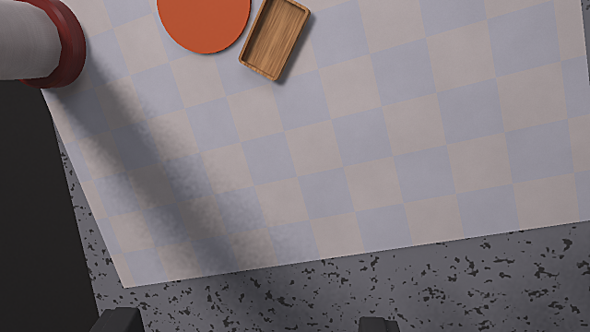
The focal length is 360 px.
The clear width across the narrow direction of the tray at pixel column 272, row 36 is 3.5 centimeters.
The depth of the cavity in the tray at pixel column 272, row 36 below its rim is 0.8 centimeters.
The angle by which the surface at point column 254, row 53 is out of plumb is 90 degrees.
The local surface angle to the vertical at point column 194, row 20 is 90 degrees.
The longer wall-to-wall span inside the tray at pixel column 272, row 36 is 6.1 centimeters.
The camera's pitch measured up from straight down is 20 degrees.
